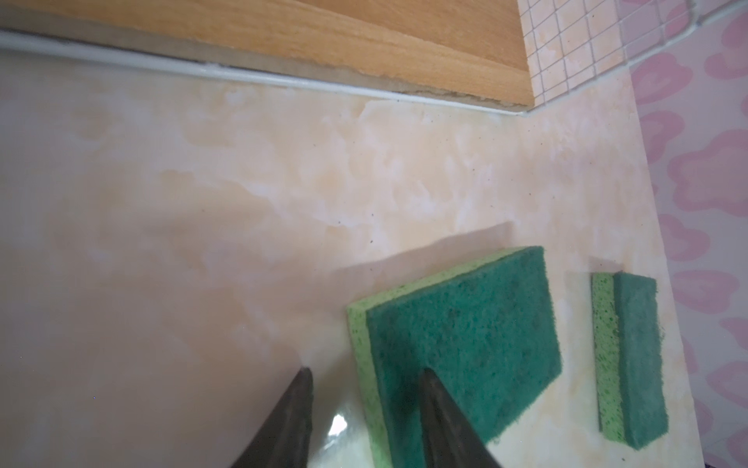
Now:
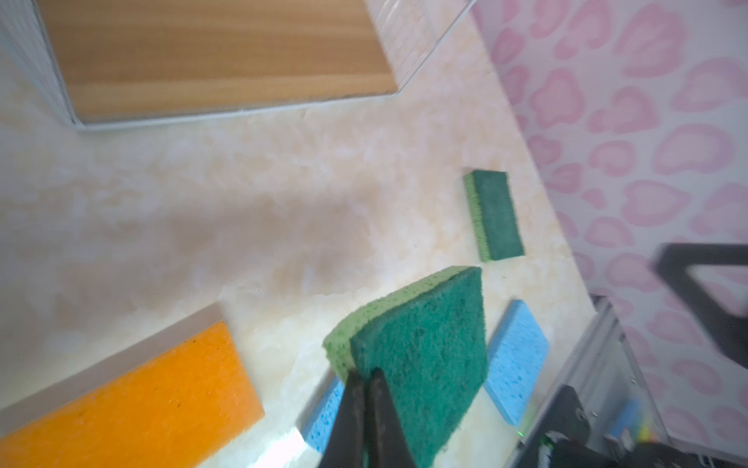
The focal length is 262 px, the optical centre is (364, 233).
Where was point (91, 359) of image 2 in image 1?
out of view
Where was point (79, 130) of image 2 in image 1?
out of view
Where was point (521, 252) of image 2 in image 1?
[664, 426]
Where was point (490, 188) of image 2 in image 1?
[637, 307]
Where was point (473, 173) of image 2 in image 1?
[616, 276]
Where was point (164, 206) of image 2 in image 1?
out of view
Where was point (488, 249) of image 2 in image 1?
[623, 422]
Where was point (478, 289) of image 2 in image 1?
moved
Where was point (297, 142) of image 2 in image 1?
[335, 167]
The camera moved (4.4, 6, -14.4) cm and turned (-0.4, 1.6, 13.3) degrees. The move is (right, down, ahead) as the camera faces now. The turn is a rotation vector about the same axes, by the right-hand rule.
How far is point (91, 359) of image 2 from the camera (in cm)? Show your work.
Match in image 1: out of view, so can't triangulate
Estimated depth ≈ 16.3 cm
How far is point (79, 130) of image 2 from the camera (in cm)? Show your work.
Match in image 1: out of view, so can't triangulate
Estimated depth ≈ 18.1 cm
